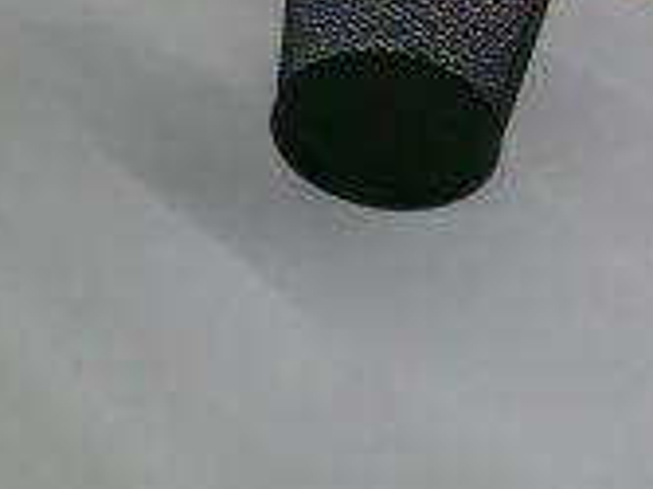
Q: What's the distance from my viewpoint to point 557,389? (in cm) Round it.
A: 25 centimeters
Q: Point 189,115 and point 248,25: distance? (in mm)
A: 64 millimeters
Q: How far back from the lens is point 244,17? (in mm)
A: 354 millimeters
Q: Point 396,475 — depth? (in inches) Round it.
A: 9 inches
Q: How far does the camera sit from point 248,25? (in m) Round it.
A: 0.35 meters
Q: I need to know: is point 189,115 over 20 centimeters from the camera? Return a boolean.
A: true
